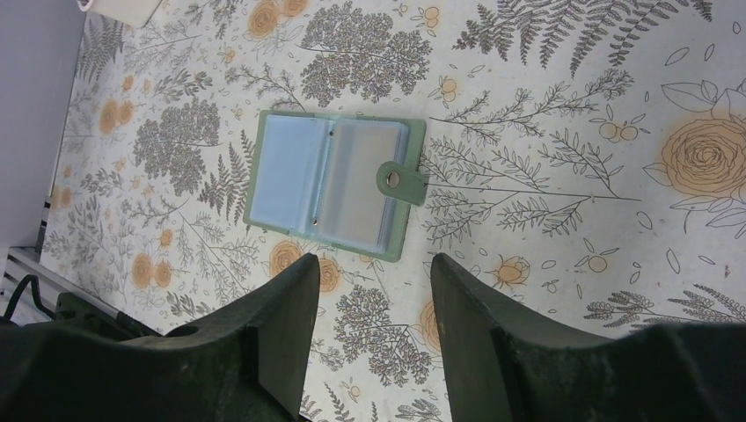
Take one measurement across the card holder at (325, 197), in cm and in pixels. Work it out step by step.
Physical span ~ 9.8 cm
Edges: (328, 244), (348, 117)
Apparent span = sqrt((348 - 328)**2 + (244 - 117)**2) = 129 px
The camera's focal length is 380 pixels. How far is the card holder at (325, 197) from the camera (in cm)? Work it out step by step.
Distance = focal length * physical span / apparent span = 380 * 9.8 / 129 = 28.9 cm
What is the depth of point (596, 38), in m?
0.224
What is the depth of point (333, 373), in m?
0.292
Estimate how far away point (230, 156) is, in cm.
37.0
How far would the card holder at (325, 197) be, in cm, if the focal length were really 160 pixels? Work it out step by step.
Distance = focal length * physical span / apparent span = 160 * 9.8 / 129 = 12.2 cm
